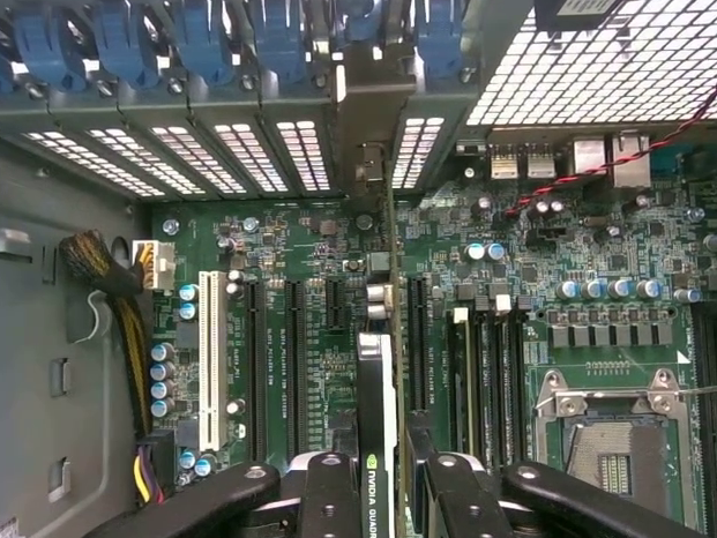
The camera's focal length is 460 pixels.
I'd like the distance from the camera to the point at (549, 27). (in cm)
about 11.2cm
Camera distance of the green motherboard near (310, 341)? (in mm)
about 232mm
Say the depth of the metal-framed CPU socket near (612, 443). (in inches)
about 8.8in
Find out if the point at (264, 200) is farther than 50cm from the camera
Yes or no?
no
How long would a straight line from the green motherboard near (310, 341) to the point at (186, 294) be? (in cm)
about 6.6cm
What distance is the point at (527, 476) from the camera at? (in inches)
about 3.9in
